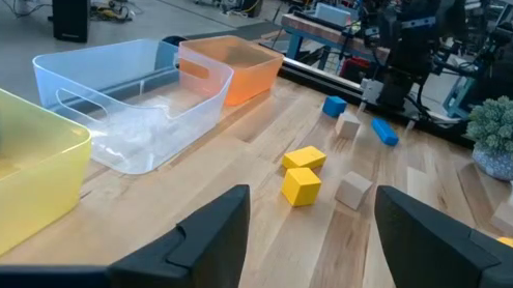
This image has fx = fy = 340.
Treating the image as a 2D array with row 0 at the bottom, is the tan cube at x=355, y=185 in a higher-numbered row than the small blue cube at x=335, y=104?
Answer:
no
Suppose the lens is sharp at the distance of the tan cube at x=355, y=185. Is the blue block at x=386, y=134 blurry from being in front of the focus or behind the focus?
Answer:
behind the focus
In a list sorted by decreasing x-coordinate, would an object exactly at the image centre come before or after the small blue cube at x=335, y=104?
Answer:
after
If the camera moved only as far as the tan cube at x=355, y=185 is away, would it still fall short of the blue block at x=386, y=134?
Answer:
yes
